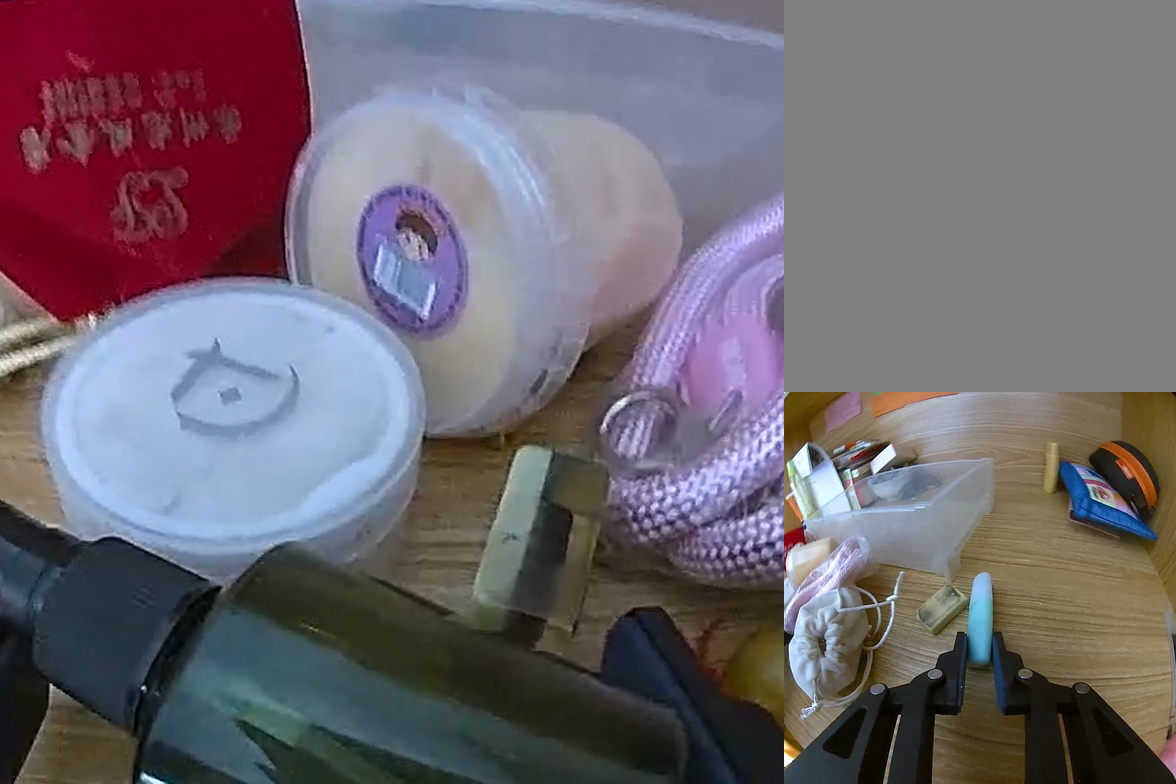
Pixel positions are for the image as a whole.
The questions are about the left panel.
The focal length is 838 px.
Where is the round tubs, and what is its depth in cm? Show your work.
Pixel: (235, 419)
Edge pixels: (44, 457), (424, 401)
Apparent span = √((424 - 44)² + (457 - 401)²) = 384 px
Physical span ≈ 6.2 cm
Depth = focal length · physical span / apparent span = 838 · 6.2 / 384 = 13.5 cm
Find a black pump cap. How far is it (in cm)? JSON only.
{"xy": [72, 596], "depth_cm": 9.2}
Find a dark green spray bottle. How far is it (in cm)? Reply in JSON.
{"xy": [398, 745], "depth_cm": 7.5}
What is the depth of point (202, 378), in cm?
14.0
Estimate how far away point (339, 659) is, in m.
0.081
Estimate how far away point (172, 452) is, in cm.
12.8
